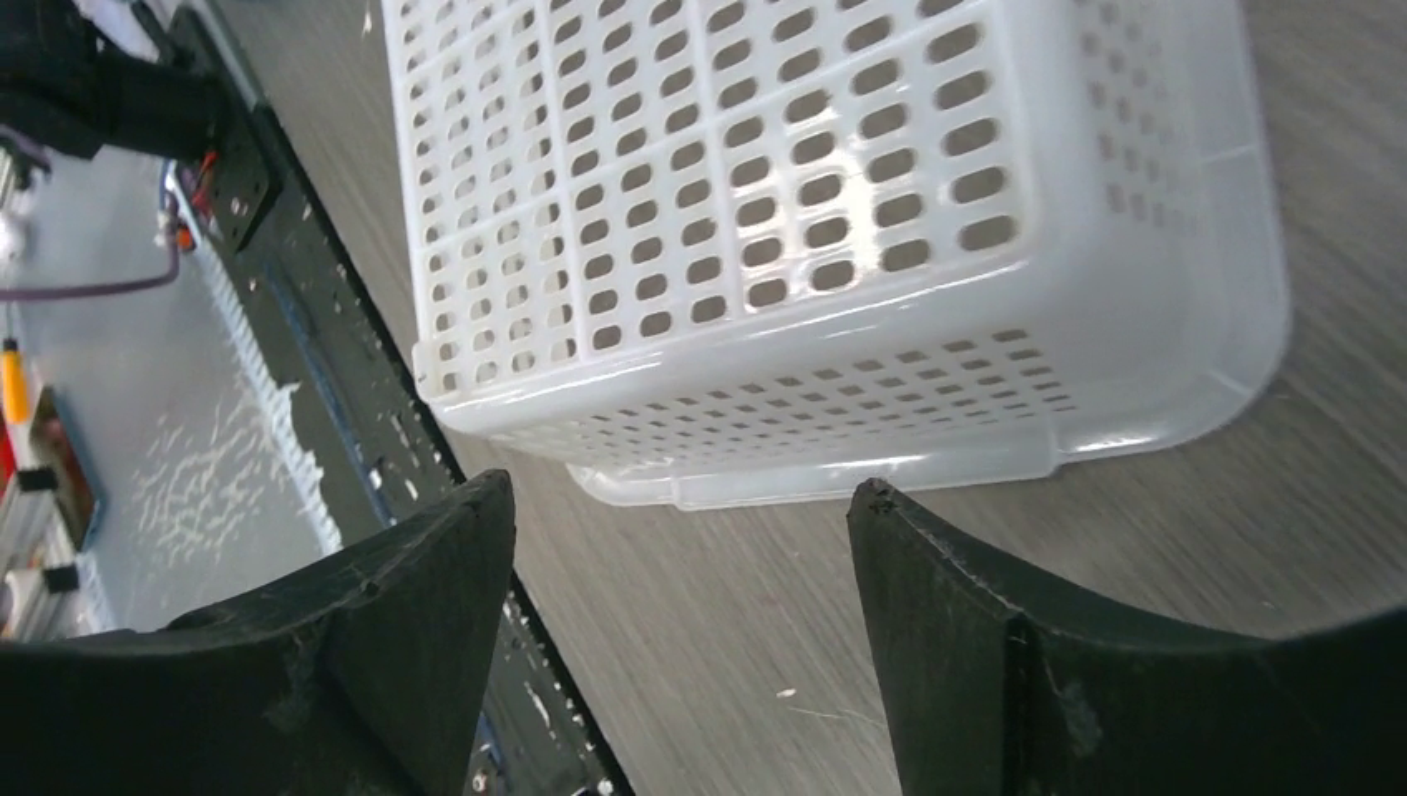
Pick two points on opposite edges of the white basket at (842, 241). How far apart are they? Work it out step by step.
Actual size ~ 24.9 cm
Opposite edges: (410, 253), (1281, 253)
Apparent size = 1281 - 410 = 871 px
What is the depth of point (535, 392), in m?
0.20
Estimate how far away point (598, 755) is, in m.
0.32
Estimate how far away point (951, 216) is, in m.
0.14
